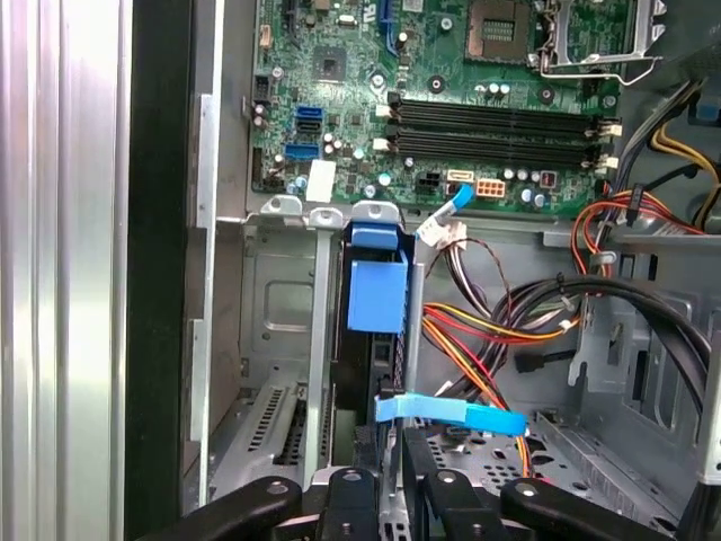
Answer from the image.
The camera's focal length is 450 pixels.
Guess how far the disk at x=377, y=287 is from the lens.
Roughly 17 cm from the viewpoint.

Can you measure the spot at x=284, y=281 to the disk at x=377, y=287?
Estimated: 17 cm.

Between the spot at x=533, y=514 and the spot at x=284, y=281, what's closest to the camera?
The spot at x=533, y=514 is in front.

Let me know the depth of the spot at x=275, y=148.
I'd say 30 cm.

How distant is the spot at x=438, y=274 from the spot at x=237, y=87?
I'd say 18 cm.

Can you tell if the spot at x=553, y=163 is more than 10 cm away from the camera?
Yep

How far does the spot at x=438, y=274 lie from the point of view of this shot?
32 cm or so.

